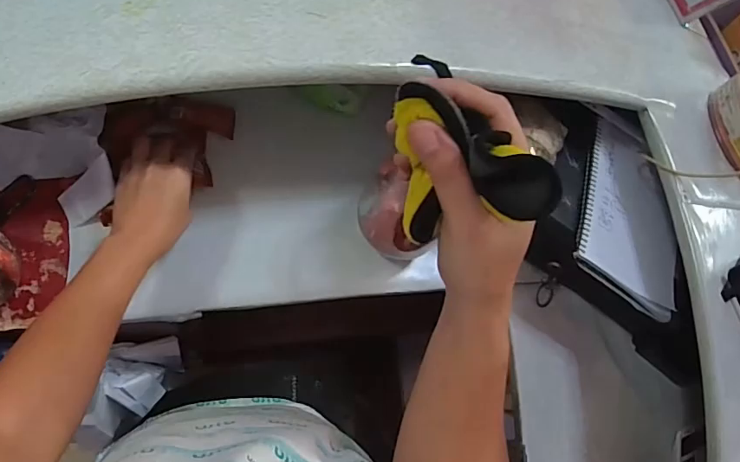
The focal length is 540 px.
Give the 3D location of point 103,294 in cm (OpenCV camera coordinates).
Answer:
(-21.1, 4.8, 38.7)

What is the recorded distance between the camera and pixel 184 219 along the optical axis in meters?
0.480

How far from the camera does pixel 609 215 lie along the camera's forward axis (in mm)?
563

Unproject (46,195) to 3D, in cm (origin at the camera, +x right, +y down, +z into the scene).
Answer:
(-35.0, -5.3, 51.5)

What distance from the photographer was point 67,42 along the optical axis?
14.45 inches

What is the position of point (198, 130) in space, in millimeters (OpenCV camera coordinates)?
(-186, -118, 580)

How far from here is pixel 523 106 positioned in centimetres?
54.6

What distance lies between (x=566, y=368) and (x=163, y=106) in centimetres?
56.4

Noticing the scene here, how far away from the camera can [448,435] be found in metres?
0.338

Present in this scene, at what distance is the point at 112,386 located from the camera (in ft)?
1.942

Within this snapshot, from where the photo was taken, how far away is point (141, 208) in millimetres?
450

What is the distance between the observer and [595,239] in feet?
1.785

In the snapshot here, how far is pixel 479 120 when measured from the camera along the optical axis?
0.264 m

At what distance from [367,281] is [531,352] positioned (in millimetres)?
218
